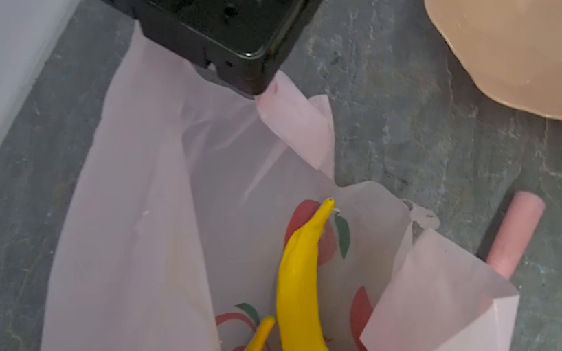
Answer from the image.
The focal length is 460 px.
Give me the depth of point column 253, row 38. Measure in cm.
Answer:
16.6 cm
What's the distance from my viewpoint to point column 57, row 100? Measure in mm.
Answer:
587 mm
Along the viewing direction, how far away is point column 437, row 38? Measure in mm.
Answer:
434 mm
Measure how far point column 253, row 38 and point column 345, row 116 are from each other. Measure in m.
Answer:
0.287 m
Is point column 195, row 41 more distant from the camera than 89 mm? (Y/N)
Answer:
Y
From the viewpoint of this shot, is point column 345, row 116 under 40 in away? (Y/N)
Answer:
Y
